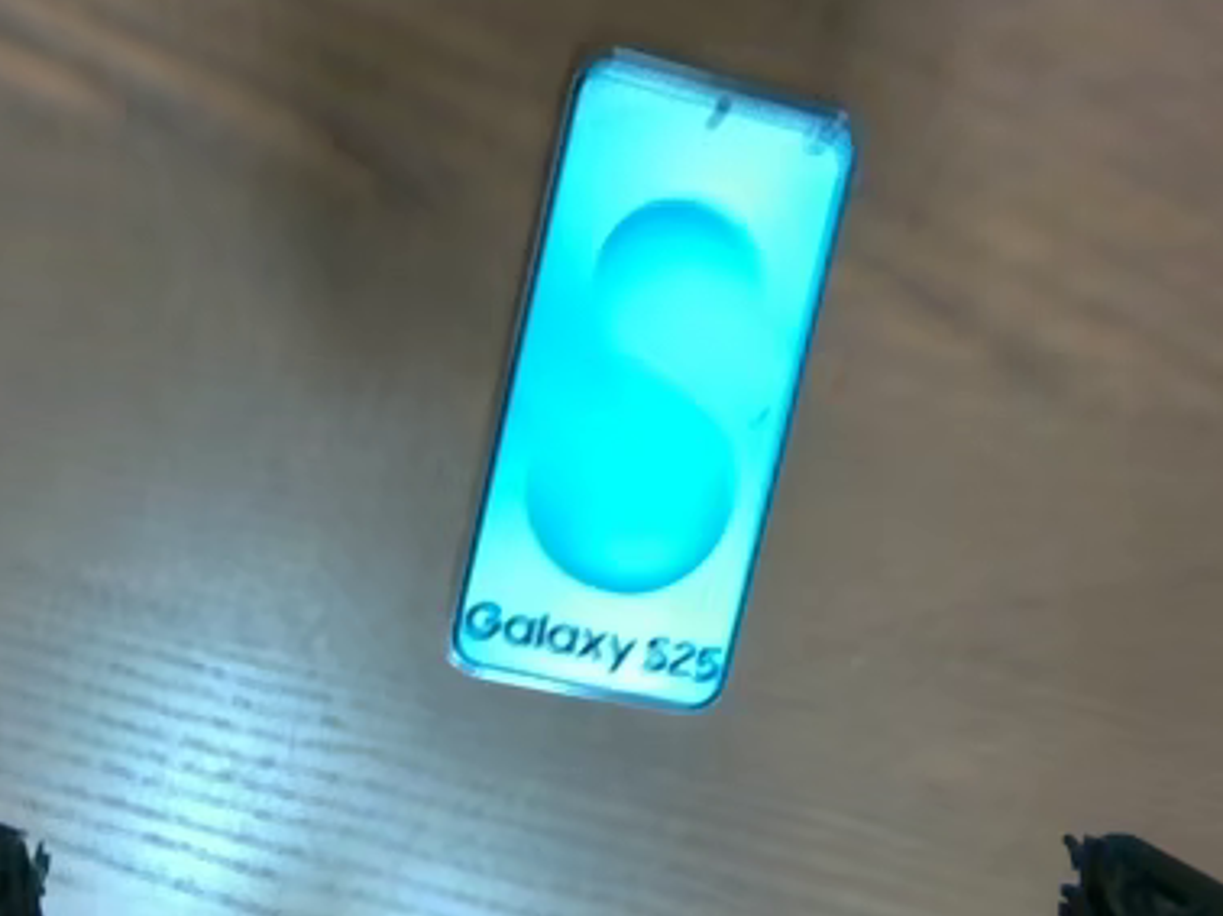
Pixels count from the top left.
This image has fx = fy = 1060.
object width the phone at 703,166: 3in
